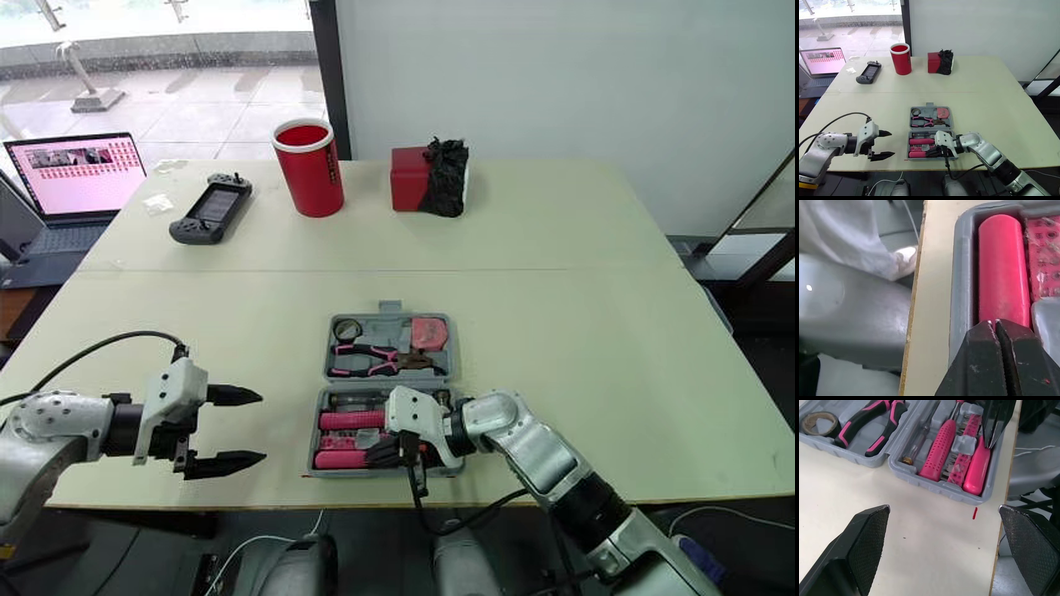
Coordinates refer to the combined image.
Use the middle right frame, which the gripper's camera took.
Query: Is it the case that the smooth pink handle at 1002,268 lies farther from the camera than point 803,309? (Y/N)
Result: N
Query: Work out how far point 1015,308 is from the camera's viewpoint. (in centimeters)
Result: 11.1
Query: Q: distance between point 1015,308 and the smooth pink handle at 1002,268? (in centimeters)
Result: 2.0
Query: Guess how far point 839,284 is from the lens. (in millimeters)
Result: 297
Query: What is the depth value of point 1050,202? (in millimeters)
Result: 133
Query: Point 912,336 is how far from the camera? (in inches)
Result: 5.4
